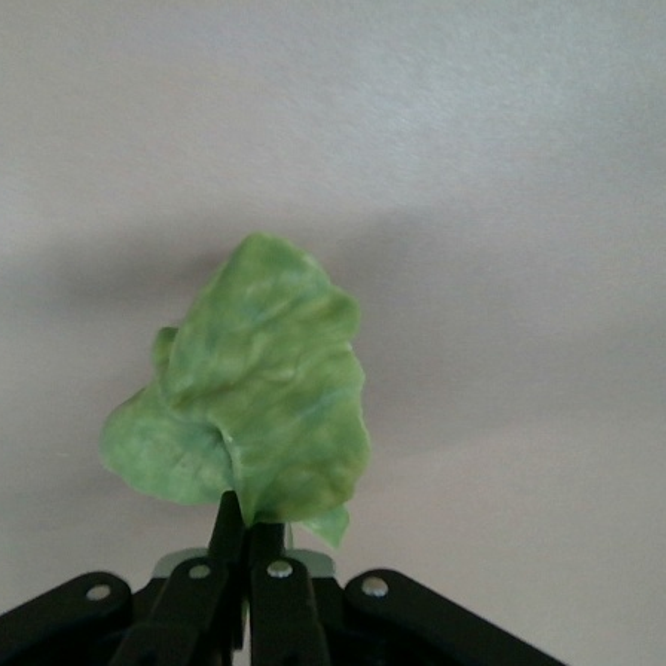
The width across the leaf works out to 5.7 centimeters.
